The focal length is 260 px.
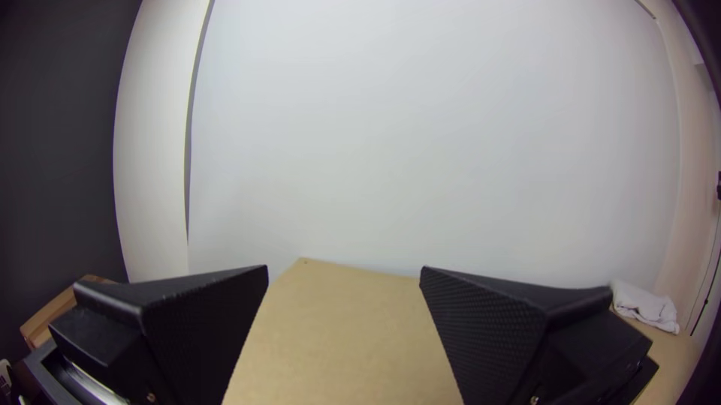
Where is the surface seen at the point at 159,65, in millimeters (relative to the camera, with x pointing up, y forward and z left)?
(507, 655, 666)

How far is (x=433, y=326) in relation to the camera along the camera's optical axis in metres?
0.40

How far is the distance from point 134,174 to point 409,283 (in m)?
1.03

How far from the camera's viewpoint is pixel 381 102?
0.54 metres

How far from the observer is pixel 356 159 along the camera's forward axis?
22.61 inches

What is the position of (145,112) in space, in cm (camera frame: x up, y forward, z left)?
(34.6, 70.2, 73.3)

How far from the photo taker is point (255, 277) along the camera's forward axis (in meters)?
0.10

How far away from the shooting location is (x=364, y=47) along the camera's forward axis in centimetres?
51.8

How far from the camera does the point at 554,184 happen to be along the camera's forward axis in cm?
48.2

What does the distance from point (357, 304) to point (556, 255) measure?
21.45 inches

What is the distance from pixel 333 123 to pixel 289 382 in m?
0.51

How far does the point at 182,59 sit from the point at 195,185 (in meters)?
0.43

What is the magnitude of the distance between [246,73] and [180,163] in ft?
1.16

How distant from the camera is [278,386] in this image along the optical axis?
9.90 inches

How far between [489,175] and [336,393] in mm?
520

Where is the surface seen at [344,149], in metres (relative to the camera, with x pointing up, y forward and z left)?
(0.126, 0.576, 0.000)

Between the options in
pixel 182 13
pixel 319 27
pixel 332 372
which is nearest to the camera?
pixel 332 372

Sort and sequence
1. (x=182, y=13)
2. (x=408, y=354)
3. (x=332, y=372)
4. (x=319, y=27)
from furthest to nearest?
(x=182, y=13) > (x=319, y=27) > (x=408, y=354) > (x=332, y=372)

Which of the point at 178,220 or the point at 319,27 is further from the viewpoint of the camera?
the point at 178,220

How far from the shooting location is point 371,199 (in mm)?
585

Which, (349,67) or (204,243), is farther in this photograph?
(204,243)

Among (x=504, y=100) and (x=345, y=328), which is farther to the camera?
(x=504, y=100)

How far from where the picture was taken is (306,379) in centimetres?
27.2
